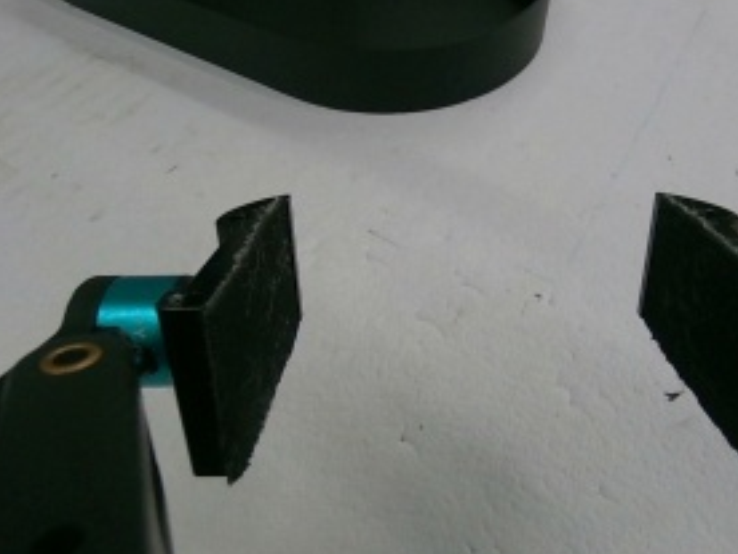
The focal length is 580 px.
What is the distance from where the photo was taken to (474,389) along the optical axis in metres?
0.163

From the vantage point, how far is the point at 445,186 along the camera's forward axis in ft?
0.699

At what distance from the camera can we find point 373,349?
174 mm

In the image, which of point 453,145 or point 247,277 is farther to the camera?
point 453,145

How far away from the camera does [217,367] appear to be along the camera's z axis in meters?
0.081

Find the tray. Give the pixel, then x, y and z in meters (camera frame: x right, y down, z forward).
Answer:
(316, 17), at (-0.025, -0.130, 0.292)

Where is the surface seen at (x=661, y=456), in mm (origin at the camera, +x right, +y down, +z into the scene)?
(77, 47, 147)

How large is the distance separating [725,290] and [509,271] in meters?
0.106

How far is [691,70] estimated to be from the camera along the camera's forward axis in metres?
0.248

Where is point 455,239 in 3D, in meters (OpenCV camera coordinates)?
(0.030, -0.013, 0.197)

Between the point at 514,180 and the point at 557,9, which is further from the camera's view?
the point at 557,9

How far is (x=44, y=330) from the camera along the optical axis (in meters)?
0.187

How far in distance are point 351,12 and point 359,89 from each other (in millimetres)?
84

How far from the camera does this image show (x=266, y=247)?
9.9 centimetres

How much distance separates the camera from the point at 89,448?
6.1 cm

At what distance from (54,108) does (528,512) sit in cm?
24.4

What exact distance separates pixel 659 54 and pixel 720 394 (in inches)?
8.94

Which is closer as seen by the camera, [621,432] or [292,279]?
[292,279]
